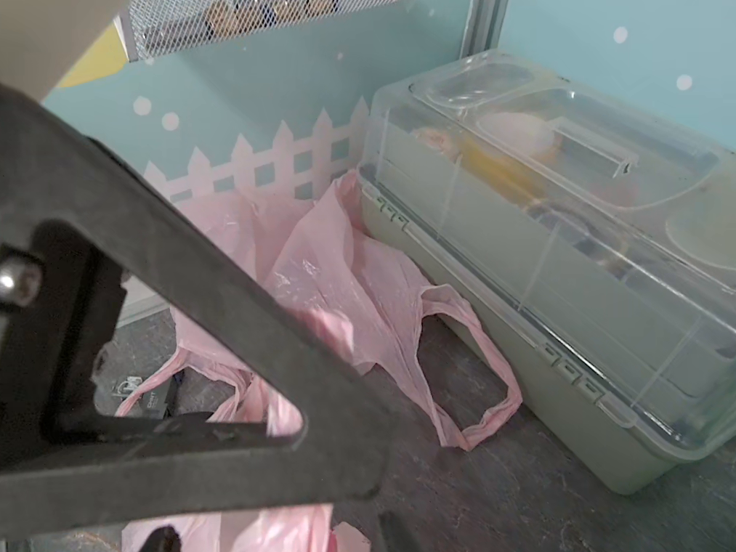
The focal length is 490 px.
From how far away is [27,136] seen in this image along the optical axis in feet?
0.20

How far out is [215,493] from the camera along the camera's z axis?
7.9 cm

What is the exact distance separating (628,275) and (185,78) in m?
0.46

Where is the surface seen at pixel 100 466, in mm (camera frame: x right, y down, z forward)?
(-43, 29, 71)

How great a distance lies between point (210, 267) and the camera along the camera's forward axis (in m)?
0.08

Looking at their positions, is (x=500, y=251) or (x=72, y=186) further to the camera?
(x=500, y=251)

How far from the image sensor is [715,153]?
1.605 ft

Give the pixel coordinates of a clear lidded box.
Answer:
(640, 274)

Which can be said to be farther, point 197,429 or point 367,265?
point 367,265

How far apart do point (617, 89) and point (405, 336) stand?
0.36m

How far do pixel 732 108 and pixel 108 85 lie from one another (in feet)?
2.02

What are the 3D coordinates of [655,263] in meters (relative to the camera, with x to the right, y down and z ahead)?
(0.198, -0.008, 0.400)

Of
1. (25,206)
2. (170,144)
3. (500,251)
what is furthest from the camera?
(170,144)

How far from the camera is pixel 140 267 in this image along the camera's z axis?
7.1cm

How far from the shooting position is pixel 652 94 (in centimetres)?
60.0

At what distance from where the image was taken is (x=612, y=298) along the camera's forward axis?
41.6cm

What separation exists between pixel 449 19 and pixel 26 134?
0.72 meters

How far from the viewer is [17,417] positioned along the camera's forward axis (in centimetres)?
6.9
